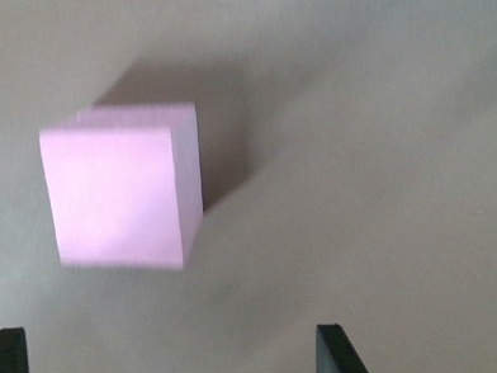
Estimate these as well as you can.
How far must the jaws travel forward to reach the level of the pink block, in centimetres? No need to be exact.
6 cm
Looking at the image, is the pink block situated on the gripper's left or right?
left
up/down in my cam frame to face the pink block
up
